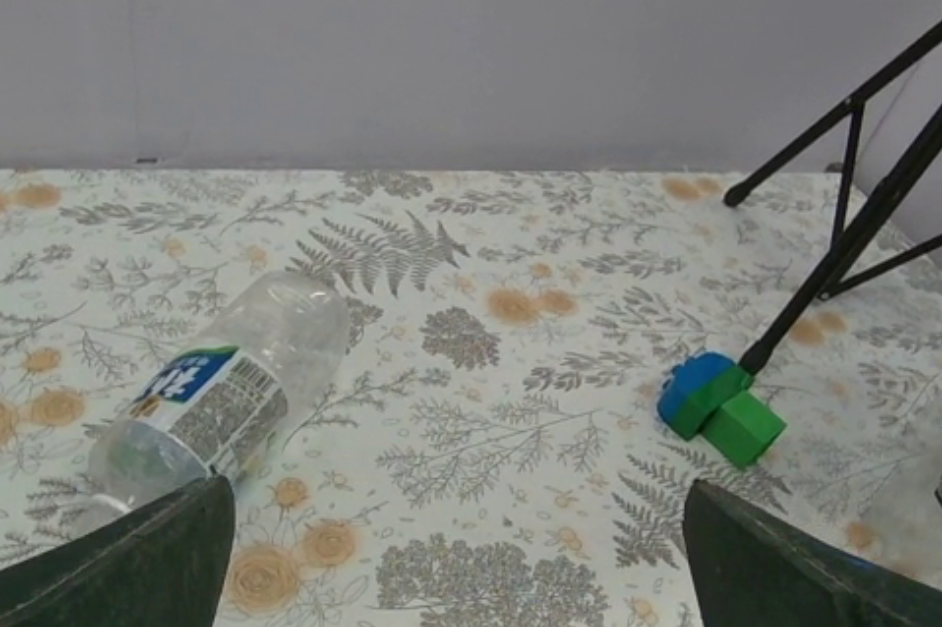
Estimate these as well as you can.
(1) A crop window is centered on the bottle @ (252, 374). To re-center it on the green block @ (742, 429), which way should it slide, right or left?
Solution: right
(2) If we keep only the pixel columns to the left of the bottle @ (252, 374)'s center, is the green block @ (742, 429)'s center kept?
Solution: no
